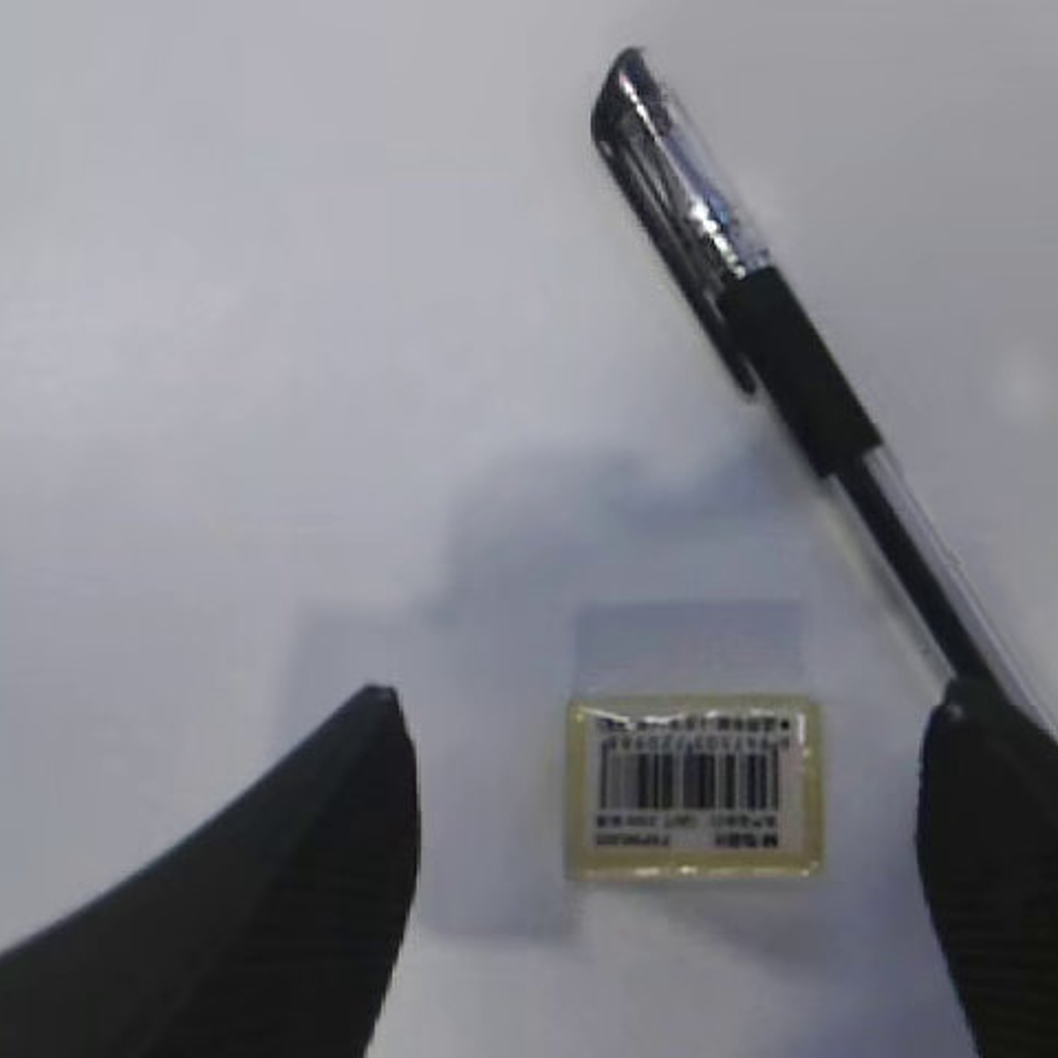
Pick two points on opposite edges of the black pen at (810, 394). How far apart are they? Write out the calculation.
Physical size ≈ 1.0 cm
Endpoints: (778, 414), (843, 375)
Size in pixels = √((843 - 778)² + (414 - 375)²) = 76 px
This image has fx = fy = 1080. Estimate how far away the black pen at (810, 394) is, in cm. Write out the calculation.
Distance from the camera = focal length × physical size / size in pixels = 1080 × 1.0 / 76 = 14.2 cm
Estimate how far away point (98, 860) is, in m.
0.144
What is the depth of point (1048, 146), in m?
0.163
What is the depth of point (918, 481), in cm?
15.3
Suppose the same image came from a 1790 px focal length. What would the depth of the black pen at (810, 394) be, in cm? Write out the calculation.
Distance from the camera = focal length × physical size / size in pixels = 1790 × 1.0 / 76 = 23.6 cm
